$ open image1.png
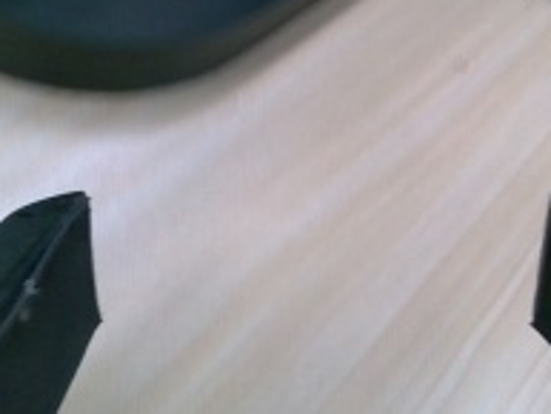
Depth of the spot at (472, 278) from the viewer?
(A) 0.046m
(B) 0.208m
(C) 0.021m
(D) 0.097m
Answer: B
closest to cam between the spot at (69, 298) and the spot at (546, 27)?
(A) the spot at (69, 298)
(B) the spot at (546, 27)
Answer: A
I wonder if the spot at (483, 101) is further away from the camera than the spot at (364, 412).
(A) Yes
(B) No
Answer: A
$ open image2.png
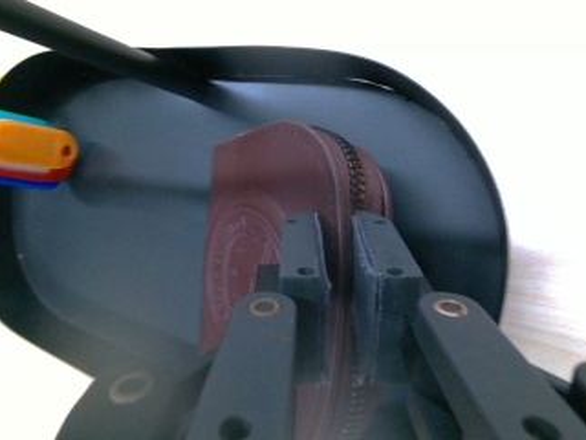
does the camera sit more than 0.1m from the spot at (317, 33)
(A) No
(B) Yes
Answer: B
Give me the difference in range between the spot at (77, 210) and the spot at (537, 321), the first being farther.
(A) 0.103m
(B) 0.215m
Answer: A
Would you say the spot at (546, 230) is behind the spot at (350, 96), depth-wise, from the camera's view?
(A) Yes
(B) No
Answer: B
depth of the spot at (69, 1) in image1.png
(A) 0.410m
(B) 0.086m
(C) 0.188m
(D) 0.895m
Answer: C
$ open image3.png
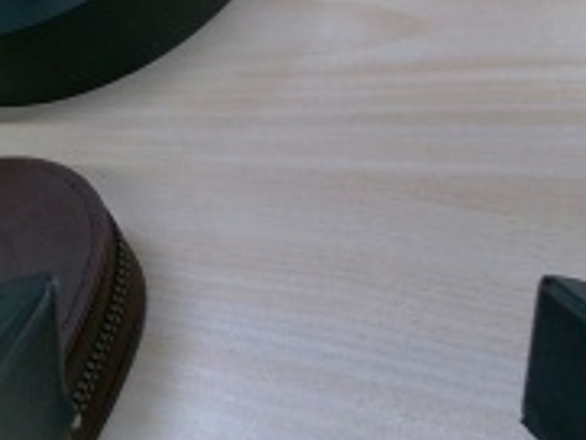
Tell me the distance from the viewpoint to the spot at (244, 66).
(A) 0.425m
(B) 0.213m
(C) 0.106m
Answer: B
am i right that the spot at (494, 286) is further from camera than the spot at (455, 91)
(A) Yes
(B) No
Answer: B
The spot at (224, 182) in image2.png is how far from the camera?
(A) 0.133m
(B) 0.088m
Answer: A
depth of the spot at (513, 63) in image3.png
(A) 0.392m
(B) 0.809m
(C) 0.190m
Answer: C
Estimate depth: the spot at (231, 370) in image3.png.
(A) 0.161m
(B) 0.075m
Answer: A
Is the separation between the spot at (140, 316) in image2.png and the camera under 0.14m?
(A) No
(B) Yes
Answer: A
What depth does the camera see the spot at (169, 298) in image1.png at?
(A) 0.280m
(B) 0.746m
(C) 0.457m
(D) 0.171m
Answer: D
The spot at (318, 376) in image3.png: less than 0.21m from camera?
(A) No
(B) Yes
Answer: B
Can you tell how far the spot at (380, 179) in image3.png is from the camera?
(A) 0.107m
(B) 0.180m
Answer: B
